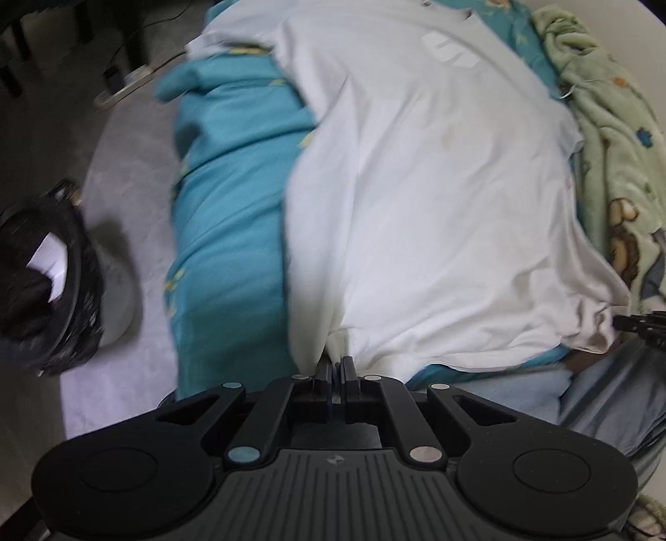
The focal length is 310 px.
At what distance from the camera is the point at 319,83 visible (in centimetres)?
25.7

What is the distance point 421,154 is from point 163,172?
588mm

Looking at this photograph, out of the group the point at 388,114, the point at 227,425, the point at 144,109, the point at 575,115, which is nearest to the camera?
the point at 227,425

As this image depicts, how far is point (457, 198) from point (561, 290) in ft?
0.646

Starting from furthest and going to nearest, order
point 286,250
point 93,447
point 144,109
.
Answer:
1. point 144,109
2. point 286,250
3. point 93,447

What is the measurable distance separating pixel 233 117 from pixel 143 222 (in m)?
0.465

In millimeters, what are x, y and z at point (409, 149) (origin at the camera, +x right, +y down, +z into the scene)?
(72, -139, 278)

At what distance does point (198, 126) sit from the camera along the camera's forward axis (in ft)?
0.844

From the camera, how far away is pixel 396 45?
302 mm

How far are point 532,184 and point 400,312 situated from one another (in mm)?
271

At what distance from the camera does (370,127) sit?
26.5 cm

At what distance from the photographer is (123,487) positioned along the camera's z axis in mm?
41

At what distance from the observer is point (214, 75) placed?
253 mm

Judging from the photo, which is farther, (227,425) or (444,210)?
(444,210)

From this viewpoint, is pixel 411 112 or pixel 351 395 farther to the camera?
pixel 411 112

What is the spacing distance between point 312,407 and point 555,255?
40.0cm

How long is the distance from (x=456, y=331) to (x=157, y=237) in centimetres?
60.7

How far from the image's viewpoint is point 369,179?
0.261 meters

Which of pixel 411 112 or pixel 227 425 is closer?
pixel 227 425

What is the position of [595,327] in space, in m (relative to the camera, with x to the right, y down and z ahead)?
(0.353, 0.050, 0.312)

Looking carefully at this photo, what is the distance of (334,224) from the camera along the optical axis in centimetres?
22.8

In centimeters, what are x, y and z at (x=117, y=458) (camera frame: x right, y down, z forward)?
(-4.8, 3.7, 4.9)

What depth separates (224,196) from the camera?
9.68 inches
